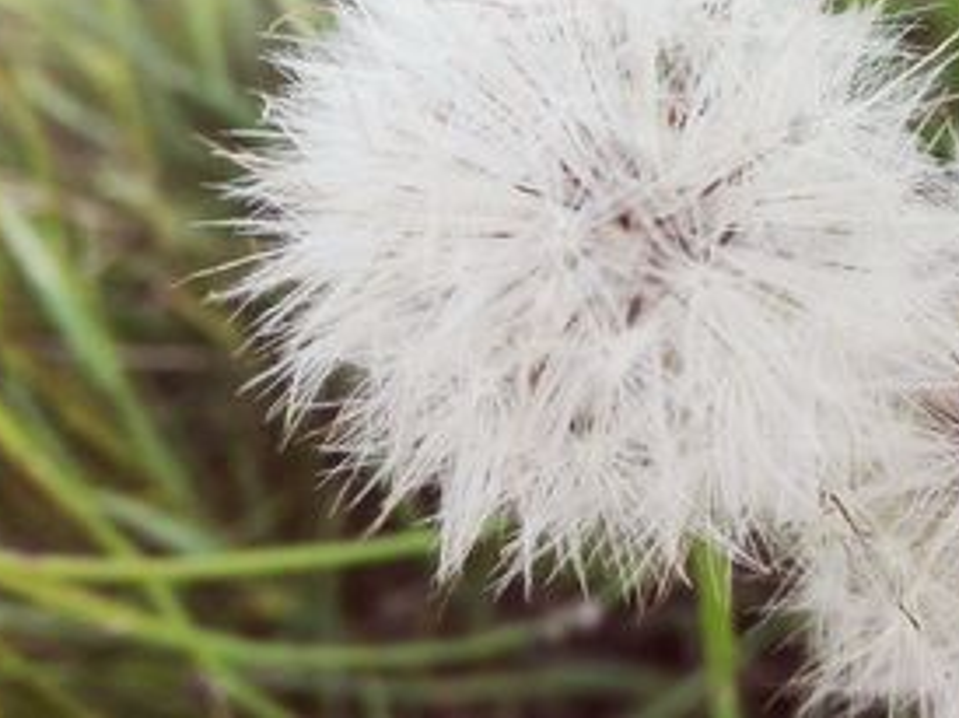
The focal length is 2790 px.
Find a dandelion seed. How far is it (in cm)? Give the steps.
Pixel: (593, 225)
Endpoints: (236, 190), (936, 274)
Apparent size = sqrt((936 - 236)**2 + (274 - 190)**2) = 705 px
Actual size ~ 4.3 cm
Distance from the camera = focal length * actual size / apparent size = 2790 * 4.3 / 705 = 17.0 cm
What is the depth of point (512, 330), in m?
0.17
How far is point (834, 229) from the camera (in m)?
0.17
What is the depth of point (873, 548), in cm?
17.8
